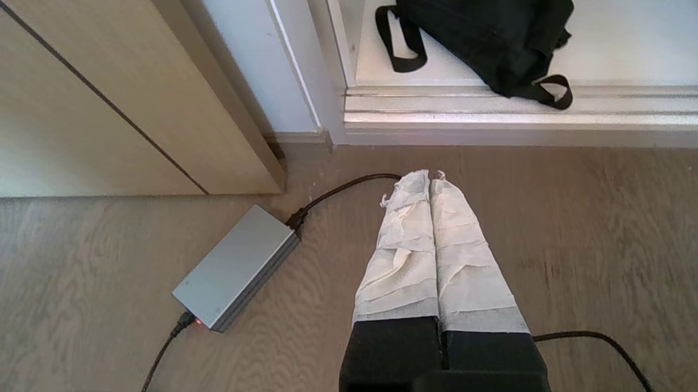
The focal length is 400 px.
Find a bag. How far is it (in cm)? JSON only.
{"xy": [483, 29], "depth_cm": 76.2}
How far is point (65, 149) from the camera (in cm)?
65.2
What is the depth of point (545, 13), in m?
0.767
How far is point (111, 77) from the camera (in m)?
0.497
